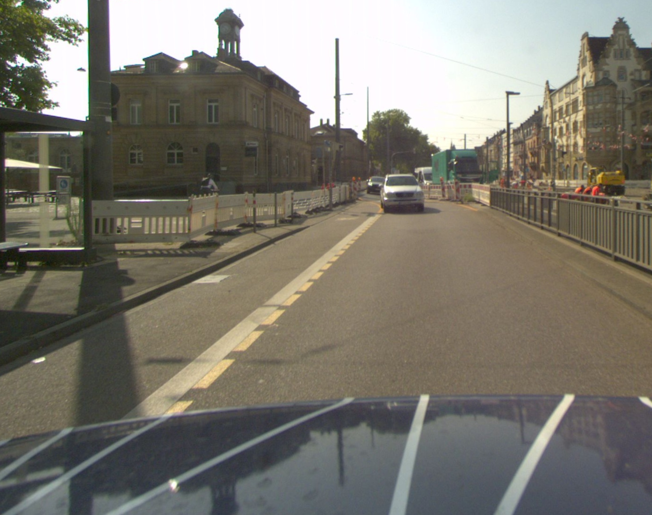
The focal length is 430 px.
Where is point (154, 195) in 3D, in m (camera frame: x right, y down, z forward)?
(-13.87, -5.59, 40.03)

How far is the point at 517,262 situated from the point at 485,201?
13.2 m

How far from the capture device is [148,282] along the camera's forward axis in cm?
792

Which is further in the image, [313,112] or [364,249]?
[313,112]

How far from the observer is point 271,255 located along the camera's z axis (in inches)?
415

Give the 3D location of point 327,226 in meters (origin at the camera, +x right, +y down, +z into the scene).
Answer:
(0.16, -1.18, 16.11)

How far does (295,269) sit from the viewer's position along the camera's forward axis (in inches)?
345

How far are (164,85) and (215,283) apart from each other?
3672 centimetres

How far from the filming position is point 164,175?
39.9 m

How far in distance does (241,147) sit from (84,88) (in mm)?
27844

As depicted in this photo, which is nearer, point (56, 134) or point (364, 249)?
point (56, 134)

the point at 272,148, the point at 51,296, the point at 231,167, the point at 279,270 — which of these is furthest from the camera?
the point at 272,148

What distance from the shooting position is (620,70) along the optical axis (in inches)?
2054

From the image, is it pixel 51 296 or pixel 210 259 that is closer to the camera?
pixel 51 296

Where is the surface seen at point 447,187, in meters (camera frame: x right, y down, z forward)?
(8.02, -4.48, 26.92)

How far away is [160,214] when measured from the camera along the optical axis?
1039 cm

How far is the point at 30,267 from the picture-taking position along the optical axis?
8619 mm

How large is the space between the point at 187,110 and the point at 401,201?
27.1 m

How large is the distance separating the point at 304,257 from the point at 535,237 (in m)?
5.43

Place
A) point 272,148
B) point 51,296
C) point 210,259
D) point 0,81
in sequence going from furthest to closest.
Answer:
point 272,148 > point 0,81 > point 210,259 > point 51,296

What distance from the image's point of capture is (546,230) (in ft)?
30.5

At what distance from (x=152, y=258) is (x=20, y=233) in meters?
7.41

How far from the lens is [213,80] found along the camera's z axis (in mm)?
37452
